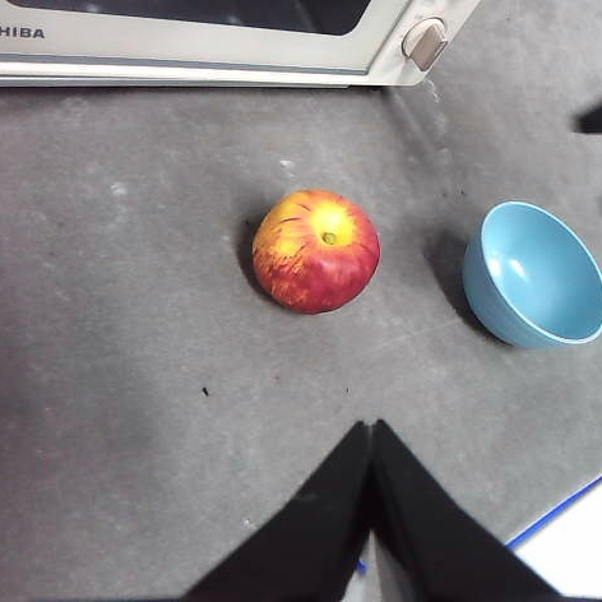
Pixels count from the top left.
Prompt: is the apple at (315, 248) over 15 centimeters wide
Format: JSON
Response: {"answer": false}

